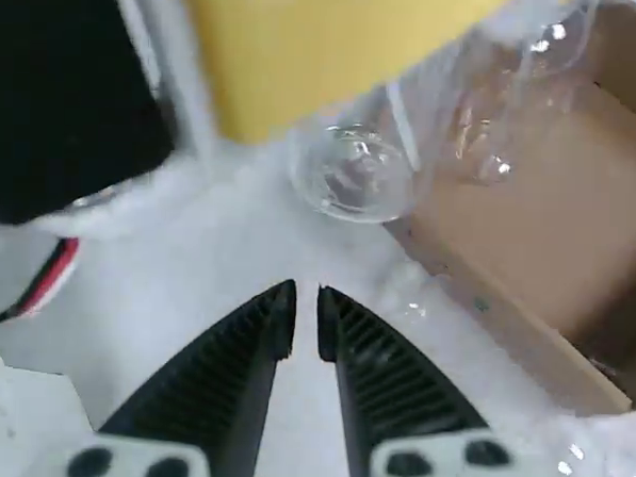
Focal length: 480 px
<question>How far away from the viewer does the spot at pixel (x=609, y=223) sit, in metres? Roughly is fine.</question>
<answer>0.26</answer>
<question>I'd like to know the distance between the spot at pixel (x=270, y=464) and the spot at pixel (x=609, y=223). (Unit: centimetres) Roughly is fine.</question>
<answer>22</answer>
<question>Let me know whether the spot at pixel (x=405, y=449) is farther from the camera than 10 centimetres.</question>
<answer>No</answer>
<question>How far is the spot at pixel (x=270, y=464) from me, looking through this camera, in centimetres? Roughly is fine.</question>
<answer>23</answer>
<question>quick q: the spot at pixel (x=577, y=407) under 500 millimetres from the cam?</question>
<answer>Yes</answer>
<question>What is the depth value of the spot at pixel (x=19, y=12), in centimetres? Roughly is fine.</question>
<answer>4</answer>
